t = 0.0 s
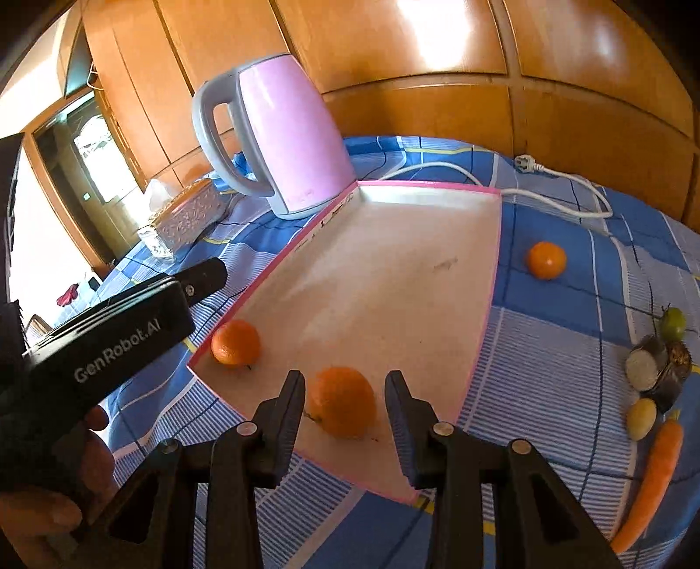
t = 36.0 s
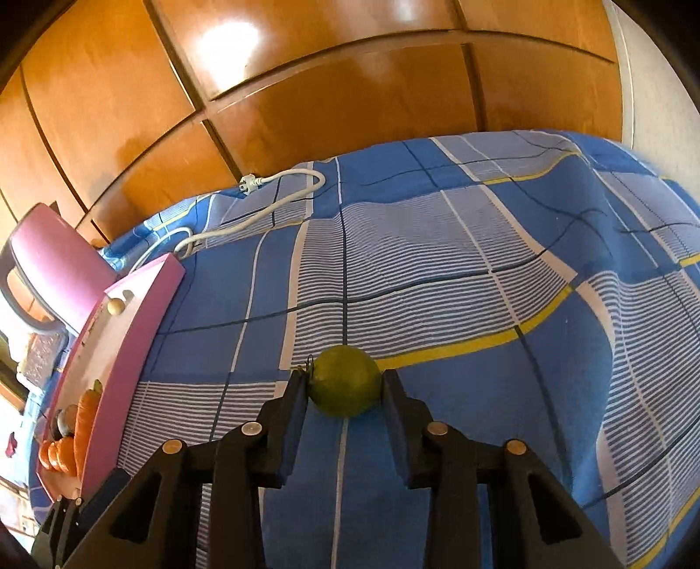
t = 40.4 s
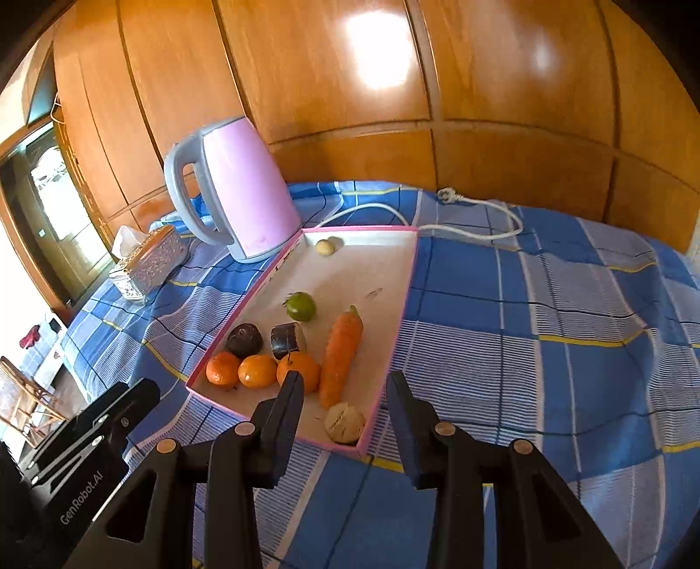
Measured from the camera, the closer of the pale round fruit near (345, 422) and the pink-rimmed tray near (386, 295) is the pale round fruit.
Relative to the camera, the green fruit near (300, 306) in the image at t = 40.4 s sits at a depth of 29.3 cm.
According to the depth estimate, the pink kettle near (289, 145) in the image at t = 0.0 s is 29.0 cm from the camera.
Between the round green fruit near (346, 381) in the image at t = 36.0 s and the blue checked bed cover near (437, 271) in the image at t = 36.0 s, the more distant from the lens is the blue checked bed cover.
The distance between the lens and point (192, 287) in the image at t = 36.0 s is 23.9 cm.
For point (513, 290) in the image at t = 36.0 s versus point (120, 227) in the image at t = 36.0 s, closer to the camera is point (513, 290) in the image at t = 36.0 s.
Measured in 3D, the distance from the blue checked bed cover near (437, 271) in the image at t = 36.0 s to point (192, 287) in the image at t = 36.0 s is 22.4 cm.
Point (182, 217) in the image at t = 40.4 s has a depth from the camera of 32.0 cm.
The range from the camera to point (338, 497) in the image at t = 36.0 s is 9.3 cm.
